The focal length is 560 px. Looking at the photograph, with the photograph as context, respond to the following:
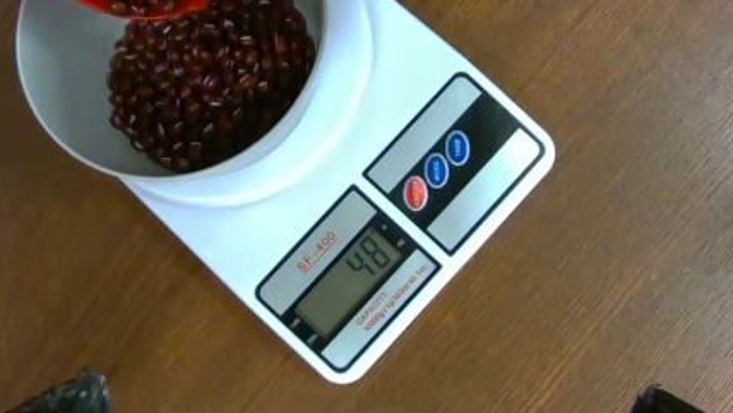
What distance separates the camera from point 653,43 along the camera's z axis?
0.907 ft

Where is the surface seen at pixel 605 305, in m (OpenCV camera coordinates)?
(0.113, 0.047, 0.258)

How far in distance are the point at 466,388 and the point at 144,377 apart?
15.7 centimetres

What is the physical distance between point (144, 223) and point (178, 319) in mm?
53

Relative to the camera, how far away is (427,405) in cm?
25.9

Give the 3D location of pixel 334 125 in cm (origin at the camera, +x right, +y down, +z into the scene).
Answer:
(-1.4, -3.6, 24.9)

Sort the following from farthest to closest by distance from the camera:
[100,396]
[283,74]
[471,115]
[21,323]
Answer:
[21,323] > [471,115] > [283,74] > [100,396]

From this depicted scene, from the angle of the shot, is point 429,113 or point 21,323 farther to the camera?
point 21,323

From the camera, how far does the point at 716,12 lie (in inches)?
10.87

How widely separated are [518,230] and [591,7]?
121 mm

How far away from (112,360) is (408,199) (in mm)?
168

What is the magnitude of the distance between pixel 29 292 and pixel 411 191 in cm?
20.4

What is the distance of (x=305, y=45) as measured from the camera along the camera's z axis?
0.241 m

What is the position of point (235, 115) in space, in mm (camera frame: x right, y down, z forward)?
(-55, -38, 236)

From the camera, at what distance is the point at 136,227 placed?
0.288 meters

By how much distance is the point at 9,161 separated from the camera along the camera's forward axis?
301mm

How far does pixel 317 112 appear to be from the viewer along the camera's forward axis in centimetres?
24.6

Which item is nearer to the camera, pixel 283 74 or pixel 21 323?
pixel 283 74

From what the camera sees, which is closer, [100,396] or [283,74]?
[100,396]

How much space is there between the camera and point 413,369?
0.262m

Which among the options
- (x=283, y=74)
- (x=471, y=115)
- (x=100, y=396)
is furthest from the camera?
(x=471, y=115)

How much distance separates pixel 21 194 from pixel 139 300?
0.292 ft

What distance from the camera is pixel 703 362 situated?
0.250m
